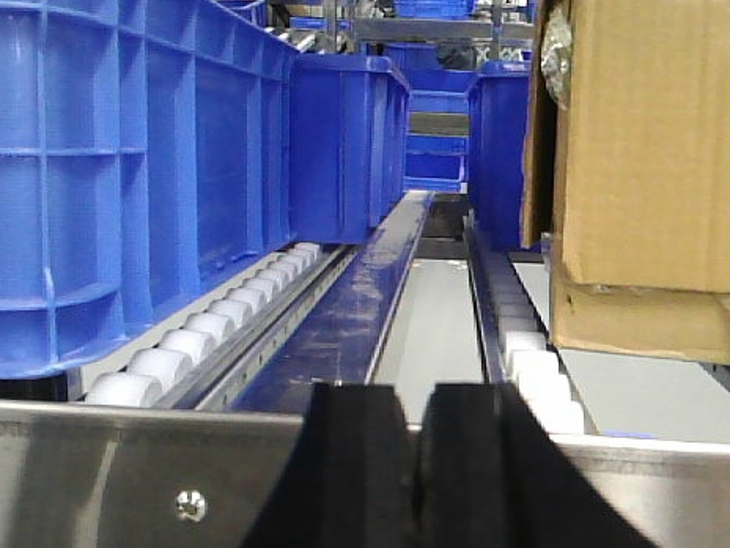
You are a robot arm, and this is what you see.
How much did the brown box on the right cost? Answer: The photo doesn't show what the box cost, so I can't tell.
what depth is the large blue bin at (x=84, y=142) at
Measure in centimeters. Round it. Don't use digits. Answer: thirty centimetres
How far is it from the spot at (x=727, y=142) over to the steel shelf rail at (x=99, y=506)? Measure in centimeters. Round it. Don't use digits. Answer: thirty centimetres
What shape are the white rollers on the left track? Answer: Short and round, like wheels
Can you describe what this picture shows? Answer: A close-up view along a roller shelf, with blue plastic bins on the left and further back, brown cardboard on the right, and a dark gripper at the bottom in front of a metal edge.
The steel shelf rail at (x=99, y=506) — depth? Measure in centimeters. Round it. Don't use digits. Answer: twenty-five centimetres
